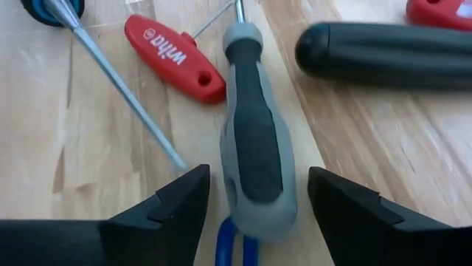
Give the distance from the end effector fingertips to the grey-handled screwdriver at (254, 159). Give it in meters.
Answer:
0.024 m
